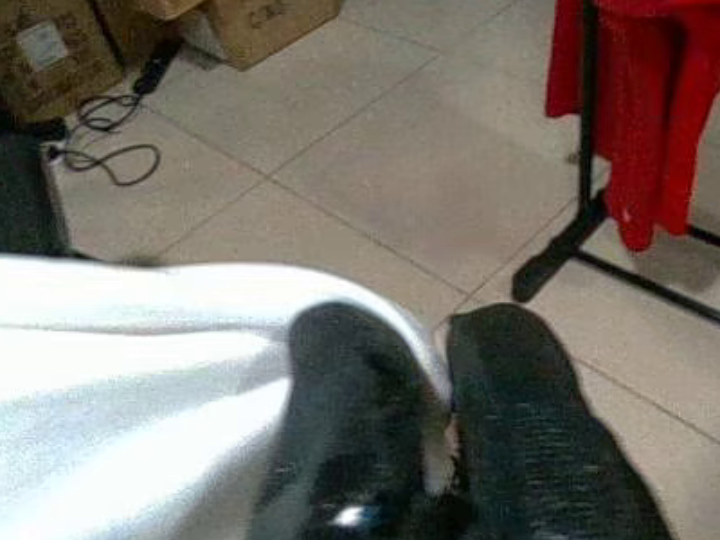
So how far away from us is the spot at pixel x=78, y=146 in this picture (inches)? 65.2 inches
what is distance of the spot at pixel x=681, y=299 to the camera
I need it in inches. 40.5 inches
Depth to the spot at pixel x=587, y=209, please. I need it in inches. 44.6 inches
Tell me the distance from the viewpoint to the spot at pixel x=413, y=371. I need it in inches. 3.1 inches
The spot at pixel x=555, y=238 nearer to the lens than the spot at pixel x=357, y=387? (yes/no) no
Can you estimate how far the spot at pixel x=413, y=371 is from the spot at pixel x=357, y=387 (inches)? 0.3 inches
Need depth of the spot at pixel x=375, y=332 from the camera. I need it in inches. 3.2 inches
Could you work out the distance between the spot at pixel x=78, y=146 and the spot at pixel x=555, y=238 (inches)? 43.4 inches
